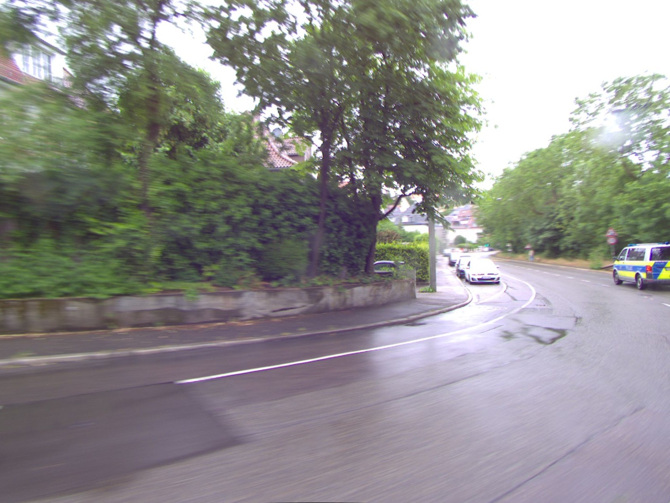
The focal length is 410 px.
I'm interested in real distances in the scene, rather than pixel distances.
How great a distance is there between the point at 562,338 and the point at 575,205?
37698 millimetres

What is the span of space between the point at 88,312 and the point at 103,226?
1.93 metres

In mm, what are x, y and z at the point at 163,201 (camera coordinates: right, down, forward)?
(-3642, -1009, 8610)

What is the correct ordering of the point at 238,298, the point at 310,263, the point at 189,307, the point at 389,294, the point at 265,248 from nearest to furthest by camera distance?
the point at 189,307, the point at 238,298, the point at 265,248, the point at 310,263, the point at 389,294

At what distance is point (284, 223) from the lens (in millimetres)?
10976

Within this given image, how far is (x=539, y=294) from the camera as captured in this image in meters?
17.6

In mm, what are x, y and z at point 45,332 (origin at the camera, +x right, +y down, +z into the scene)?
(-5234, 1406, 7241)

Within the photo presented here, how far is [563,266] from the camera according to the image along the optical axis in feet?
120

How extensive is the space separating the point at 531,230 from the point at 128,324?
5682cm

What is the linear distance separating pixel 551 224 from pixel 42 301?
52027 millimetres

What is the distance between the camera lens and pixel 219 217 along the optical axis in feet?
31.9

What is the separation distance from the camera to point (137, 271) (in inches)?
331

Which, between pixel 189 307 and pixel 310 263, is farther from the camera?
pixel 310 263

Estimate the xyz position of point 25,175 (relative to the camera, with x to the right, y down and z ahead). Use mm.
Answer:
(-6120, -1437, 7926)

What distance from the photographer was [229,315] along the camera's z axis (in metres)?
9.36

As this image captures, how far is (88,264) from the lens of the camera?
8.29 metres

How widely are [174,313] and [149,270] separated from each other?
103cm

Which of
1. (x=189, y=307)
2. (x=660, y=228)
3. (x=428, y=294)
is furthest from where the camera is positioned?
(x=660, y=228)

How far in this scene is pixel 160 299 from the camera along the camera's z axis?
27.5 feet

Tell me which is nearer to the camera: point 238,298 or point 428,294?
point 238,298

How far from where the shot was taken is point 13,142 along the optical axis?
297 inches

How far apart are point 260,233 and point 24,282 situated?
16.7 feet
